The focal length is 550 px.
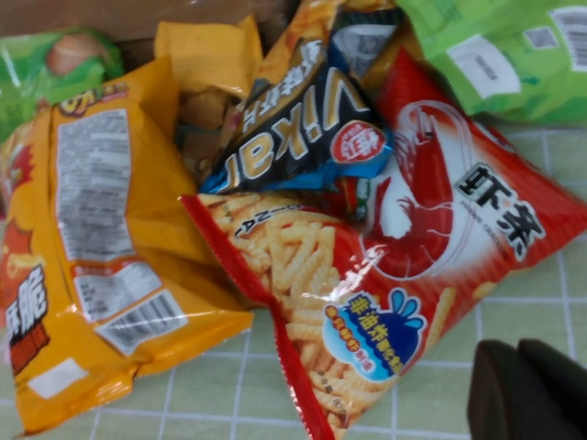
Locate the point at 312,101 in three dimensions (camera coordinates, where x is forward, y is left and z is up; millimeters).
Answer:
(331, -12, 78)

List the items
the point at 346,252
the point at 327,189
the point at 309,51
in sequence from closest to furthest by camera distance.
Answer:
the point at 346,252 → the point at 309,51 → the point at 327,189

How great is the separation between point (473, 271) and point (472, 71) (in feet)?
0.351

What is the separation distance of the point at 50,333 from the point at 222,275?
0.338ft

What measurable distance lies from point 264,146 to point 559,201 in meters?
0.181

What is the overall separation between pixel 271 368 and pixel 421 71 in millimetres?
216

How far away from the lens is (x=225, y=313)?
11.93 inches

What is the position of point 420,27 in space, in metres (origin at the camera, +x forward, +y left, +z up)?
(0.338, -0.077, 0.124)

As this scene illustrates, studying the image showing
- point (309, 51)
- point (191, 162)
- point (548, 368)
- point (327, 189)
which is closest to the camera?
point (548, 368)

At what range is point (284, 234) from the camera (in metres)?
0.308

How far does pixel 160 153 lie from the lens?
0.372 m

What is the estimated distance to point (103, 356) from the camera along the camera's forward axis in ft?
1.033

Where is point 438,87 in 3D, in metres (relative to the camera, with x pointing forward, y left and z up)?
(0.360, -0.094, 0.093)

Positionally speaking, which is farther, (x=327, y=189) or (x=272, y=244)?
(x=327, y=189)

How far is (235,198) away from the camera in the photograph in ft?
1.090

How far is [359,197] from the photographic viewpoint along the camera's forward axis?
0.340 metres

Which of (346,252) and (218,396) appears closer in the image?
(346,252)

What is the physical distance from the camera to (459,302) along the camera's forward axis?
0.306 meters

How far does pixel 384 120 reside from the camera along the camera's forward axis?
1.039 ft

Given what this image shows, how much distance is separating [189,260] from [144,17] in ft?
0.788

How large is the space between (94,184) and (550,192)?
0.273 metres

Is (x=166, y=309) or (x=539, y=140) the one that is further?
(x=539, y=140)

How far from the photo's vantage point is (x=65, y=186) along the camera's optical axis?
0.338 metres
